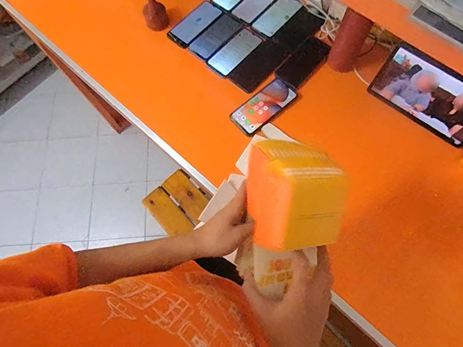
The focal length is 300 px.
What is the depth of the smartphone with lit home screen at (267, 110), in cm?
75.1
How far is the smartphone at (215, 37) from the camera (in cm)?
81.6
